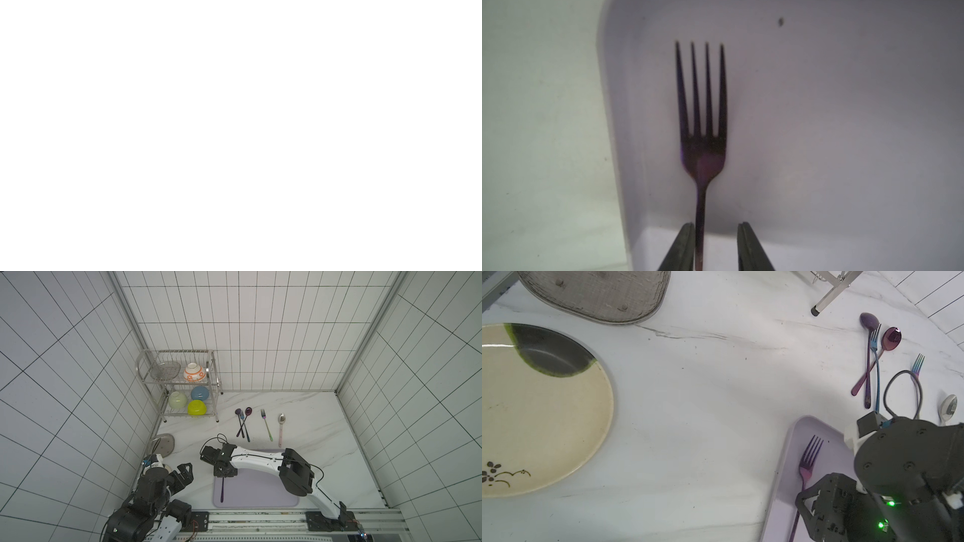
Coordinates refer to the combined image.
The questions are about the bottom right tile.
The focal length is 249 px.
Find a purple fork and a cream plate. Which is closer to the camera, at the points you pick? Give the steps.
Purple fork: pixel (791, 534), depth ~ 32.7 cm
Cream plate: pixel (490, 412), depth ~ 22.2 cm
Compare the depths: 22.2 < 32.7
Closer: cream plate
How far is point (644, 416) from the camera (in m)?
0.28
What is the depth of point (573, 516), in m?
0.23
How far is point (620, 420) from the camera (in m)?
0.27
